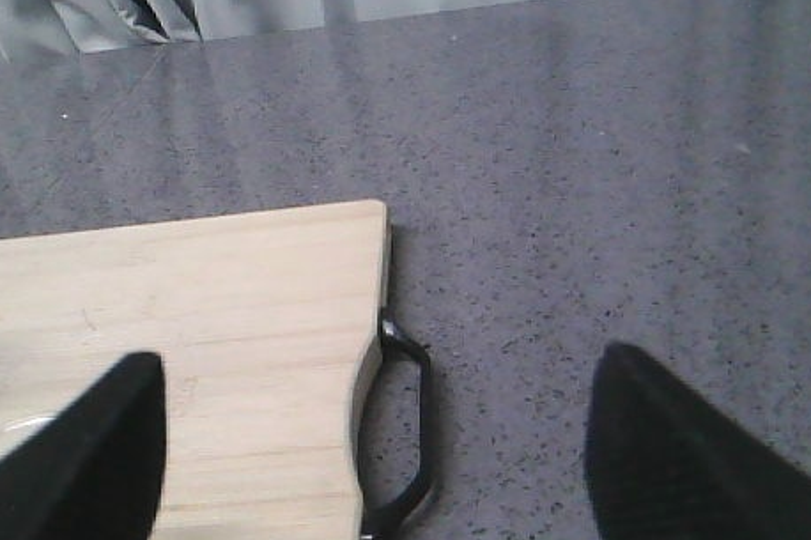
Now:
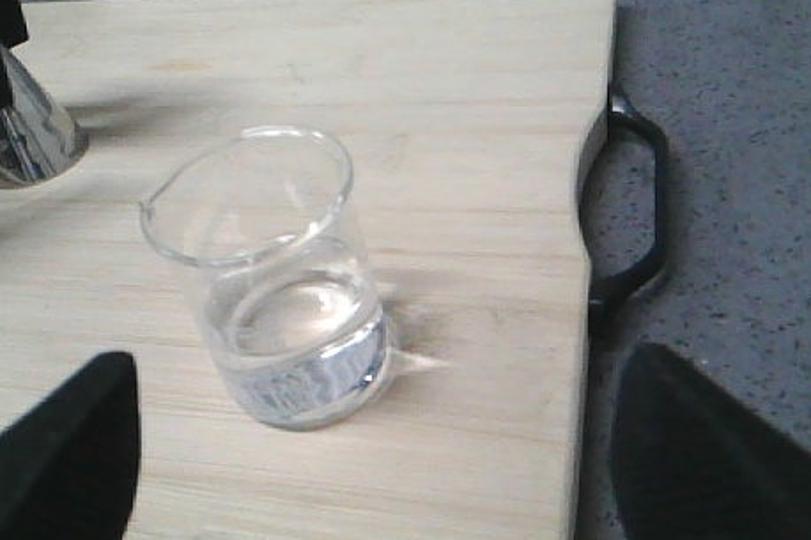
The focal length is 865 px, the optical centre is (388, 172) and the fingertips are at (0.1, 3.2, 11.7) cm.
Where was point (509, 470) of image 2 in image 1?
out of view
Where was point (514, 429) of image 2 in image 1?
out of view
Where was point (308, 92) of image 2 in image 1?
[101, 340]
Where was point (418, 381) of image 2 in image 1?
out of view
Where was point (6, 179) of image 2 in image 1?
out of view
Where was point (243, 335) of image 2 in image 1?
out of view
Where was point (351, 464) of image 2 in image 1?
out of view
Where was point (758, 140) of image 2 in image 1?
[510, 350]
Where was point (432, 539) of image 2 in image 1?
out of view
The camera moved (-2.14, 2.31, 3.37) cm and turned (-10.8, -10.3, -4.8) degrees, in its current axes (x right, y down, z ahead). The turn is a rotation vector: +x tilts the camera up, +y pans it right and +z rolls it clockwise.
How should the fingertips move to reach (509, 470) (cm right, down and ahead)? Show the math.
In image 1: out of view, so can't triangulate
Depth ≈ 19.3 cm
Right of the camera = (x − centre x) × depth / focal length = (509 − 388) × 19.3 / 865 = 2.7 cm
Down from the camera = (y − centre y) × depth / focal length = (470 − 172) × 19.3 / 865 = 6.6 cm
From the fingertips = (right, down, depth) − fingertips = (2.7, 6.6, 19.3) − (0.1, 3.2, 11.7) = (2.6, 3.4, 7.6) cm
Is that point where the fingertips would close? no
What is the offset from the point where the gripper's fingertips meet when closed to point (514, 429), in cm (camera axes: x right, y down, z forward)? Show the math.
In image 1: out of view, so can't triangulate
Depth ≈ 20.2 cm
Right of the camera = (x − centre x) × depth / focal length = (514 − 388) × 20.2 / 865 = 2.9 cm
Down from the camera = (y − centre y) × depth / focal length = (429 − 172) × 20.2 / 865 = 6.0 cm
From the fingertips = (right, down, depth) − fingertips = (2.9, 6.0, 20.2) − (0.1, 3.2, 11.7) = (2.8, 2.8, 8.5) cm
Is that point where the fingertips would close? no
